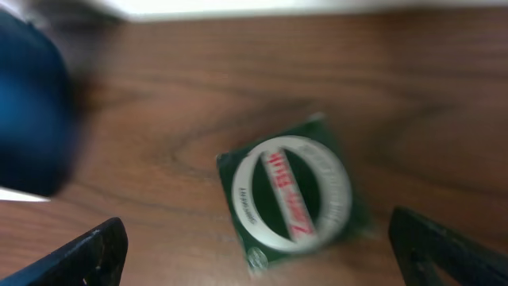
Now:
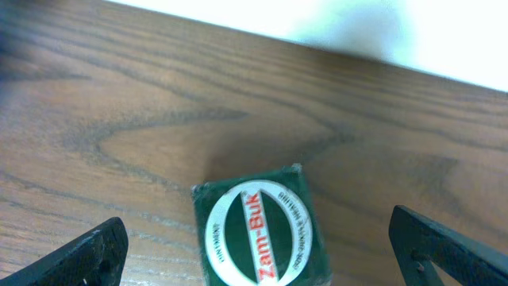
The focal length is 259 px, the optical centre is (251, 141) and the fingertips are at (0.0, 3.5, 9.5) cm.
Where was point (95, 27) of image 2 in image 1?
[156, 48]
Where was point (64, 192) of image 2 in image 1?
[152, 203]
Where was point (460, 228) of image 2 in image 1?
out of view
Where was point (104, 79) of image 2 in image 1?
[169, 94]
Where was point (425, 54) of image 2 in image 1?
out of view
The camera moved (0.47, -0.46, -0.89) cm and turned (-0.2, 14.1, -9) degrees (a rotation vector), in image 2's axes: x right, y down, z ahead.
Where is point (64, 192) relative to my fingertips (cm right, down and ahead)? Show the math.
Match in image 1: (152, 203)
Lens distortion: small
Without the rotation = (152, 203) rotated by (0.2, -14.1, 9) degrees = (60, 187)
Shift in y = 187 - 192 = -5 px, too small to triangulate
Depth by eye ≈ 15.9 cm
Right of the camera ≈ -11.7 cm
Down from the camera ≈ 3.2 cm
From the fingertips = (right, down, depth) - fingertips = (-11.7, 3.2, 15.9) - (0.0, 3.5, 9.5) = (-11.7, -0.3, 6.4) cm
Between the fingers? no
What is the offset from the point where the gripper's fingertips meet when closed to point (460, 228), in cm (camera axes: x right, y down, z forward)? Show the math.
Match in image 1: out of view, so can't triangulate
Depth by eye ≈ 17.0 cm
Right of the camera ≈ 13.9 cm
Down from the camera ≈ 5.8 cm
From the fingertips = (right, down, depth) - fingertips = (13.9, 5.8, 17.0) - (0.0, 3.5, 9.5) = (13.9, 2.3, 7.5) cm
Between the fingers? no
